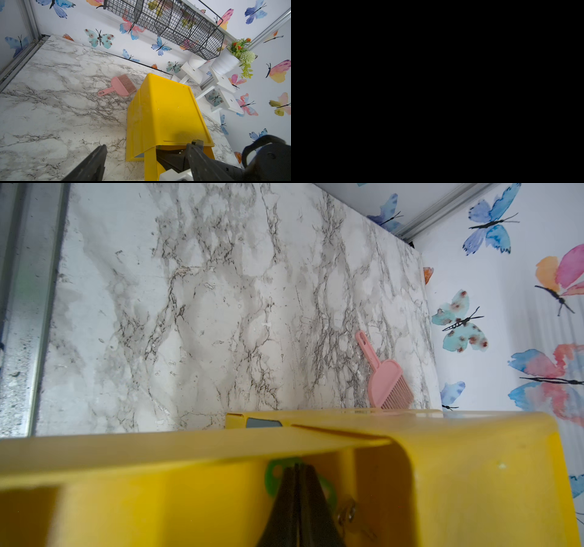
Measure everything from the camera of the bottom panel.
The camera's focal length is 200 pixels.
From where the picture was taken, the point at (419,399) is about 48 centimetres away.
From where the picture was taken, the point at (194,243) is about 25 centimetres away.
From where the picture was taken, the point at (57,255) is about 19 centimetres away.
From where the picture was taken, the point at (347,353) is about 37 centimetres away.
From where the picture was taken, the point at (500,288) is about 45 centimetres away.
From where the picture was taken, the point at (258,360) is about 28 centimetres away.
